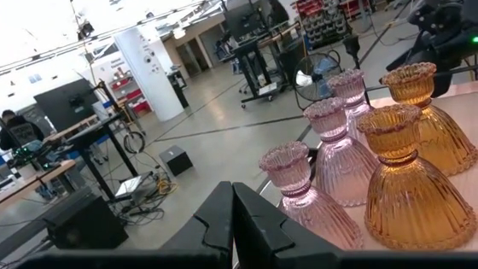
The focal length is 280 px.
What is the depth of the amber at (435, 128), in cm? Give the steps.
Actual size ≈ 10.5 cm
Edge pixels: (405, 66), (458, 173)
Size in pixels = sqrt((458 - 405)^2 + (173 - 66)^2) = 119 px
Depth = focal length * actual size / size in pixels = 280 * 10.5 / 119 = 24.7 cm
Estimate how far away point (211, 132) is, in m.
3.99
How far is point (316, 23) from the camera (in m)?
4.56
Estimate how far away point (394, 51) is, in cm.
318.9
